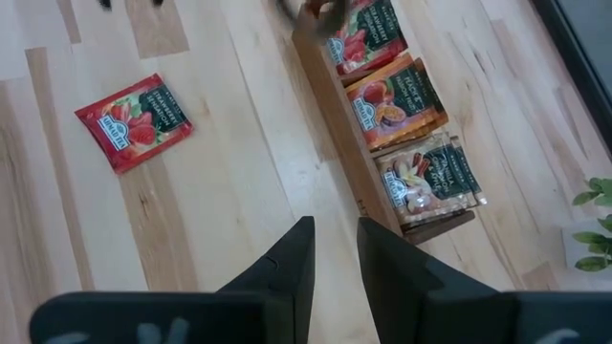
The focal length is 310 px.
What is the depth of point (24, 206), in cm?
24.0
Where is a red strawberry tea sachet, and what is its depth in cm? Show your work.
Pixel: (137, 123)
Opposite edges: (97, 143), (174, 100)
Apparent span = sqrt((174 - 97)^2 + (143 - 100)^2) = 88 px
Actual span: about 7.3 cm
Distance = focal length * actual span / apparent span = 310 * 7.3 / 88 = 25.7 cm
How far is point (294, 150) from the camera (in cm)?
30.7
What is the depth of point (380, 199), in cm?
26.9
